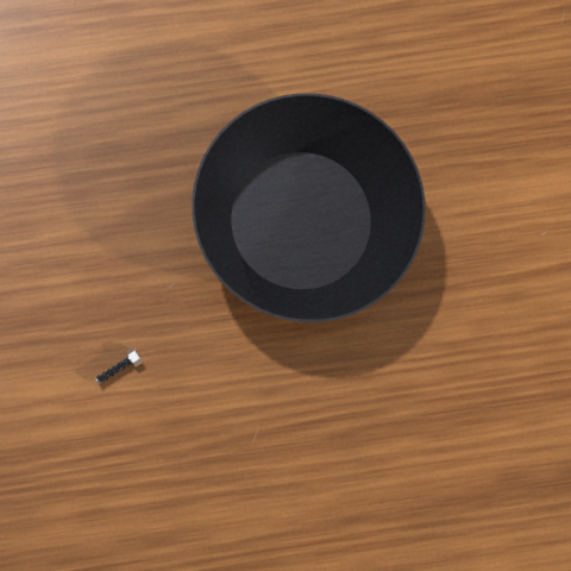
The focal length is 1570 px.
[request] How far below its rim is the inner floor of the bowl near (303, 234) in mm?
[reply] 28
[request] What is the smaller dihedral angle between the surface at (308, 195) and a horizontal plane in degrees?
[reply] 0
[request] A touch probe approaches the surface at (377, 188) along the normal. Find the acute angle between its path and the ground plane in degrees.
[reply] 36
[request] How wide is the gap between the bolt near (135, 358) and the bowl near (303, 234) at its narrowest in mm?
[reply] 46
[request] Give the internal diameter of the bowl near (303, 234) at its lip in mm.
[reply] 88
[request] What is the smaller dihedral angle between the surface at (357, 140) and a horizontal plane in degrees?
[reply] 58
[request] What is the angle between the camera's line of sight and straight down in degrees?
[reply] 10
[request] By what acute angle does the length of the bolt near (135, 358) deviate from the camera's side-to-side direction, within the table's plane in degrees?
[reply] 34
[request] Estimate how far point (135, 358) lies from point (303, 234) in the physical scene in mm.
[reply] 85
